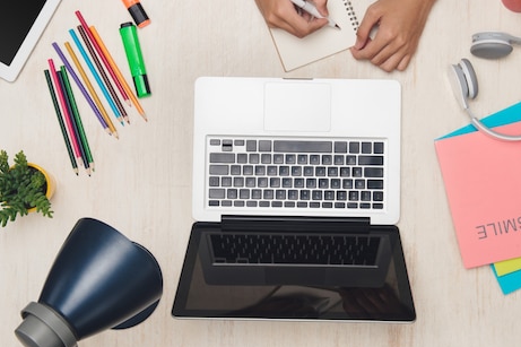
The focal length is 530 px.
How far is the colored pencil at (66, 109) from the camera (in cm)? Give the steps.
Edge pixels: (48, 59), (80, 160)
Physical span across the line of sight ≈ 17.1 cm
Span in the image = √((80 - 48)² + (160 - 59)²) = 106 px
Depth = focal length · physical span / span in the image = 530 · 17.1 / 106 = 85.5 cm
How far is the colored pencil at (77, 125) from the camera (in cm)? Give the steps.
Edge pixels: (61, 66), (90, 171)
Physical span across the line of sight ≈ 17.6 cm
Span in the image = √((90 - 61)² + (171 - 66)²) = 109 px
Depth = focal length · physical span / span in the image = 530 · 17.6 / 109 = 85.6 cm
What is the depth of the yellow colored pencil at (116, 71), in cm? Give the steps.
Edge pixels: (89, 27), (147, 121)
Physical span across the line of sight ≈ 17.8 cm
Span in the image = √((147 - 89)² + (121 - 27)²) = 110 px
Depth = focal length · physical span / span in the image = 530 · 17.8 / 110 = 85.8 cm
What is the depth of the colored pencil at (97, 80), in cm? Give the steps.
Edge pixels: (70, 29), (123, 124)
Physical span across the line of sight ≈ 17.8 cm
Span in the image = √((123 - 70)² + (124 - 29)²) = 109 px
Depth = focal length · physical span / span in the image = 530 · 17.8 / 109 = 86.6 cm
